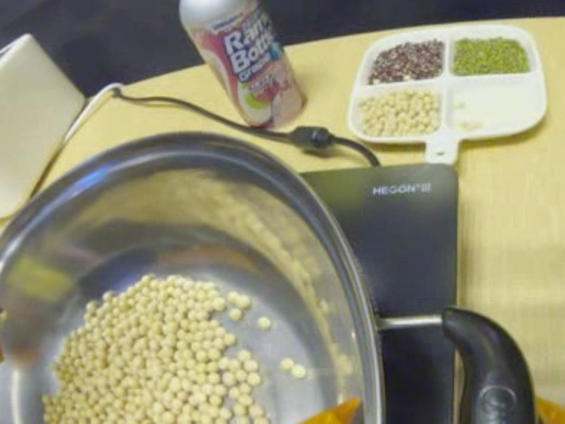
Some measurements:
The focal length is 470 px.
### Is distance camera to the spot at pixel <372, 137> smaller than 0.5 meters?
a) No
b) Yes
b)

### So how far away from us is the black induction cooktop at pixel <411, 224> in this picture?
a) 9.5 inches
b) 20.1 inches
a)

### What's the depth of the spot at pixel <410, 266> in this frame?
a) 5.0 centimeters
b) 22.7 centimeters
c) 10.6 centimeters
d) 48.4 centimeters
b)

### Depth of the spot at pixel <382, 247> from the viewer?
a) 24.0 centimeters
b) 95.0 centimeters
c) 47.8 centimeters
a)

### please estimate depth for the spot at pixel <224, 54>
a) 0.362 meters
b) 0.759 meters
a)

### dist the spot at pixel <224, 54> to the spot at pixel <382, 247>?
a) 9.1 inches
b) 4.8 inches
a)

